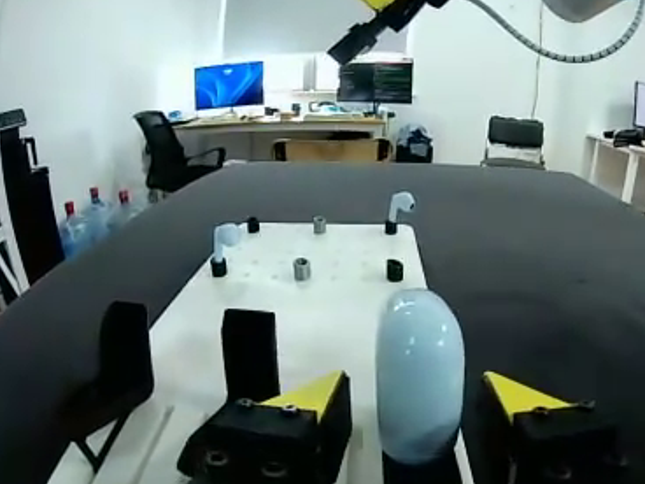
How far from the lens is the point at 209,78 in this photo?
2709 mm

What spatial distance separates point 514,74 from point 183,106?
106.81 inches

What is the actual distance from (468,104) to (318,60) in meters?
1.217

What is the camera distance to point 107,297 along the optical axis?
0.241 m

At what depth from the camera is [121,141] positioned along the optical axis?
223.7cm

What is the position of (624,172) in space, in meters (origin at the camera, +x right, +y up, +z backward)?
(2.201, 0.530, -2.026)

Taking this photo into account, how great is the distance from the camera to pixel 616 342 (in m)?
0.155

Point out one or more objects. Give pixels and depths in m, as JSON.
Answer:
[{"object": "white board", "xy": [342, 302], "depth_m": 0.215}, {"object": "light-blue earbud case", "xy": [419, 367], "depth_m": 0.087}]

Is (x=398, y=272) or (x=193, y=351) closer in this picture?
(x=193, y=351)

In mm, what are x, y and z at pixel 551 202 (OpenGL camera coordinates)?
(295, 52, -413)

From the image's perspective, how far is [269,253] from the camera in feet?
0.928

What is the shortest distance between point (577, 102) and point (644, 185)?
2.987ft

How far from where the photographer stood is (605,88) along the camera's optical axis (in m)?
1.945

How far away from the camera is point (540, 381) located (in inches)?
5.61

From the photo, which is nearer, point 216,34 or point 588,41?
point 588,41

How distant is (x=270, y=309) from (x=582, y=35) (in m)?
2.986

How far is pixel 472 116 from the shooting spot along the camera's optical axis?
249.1cm
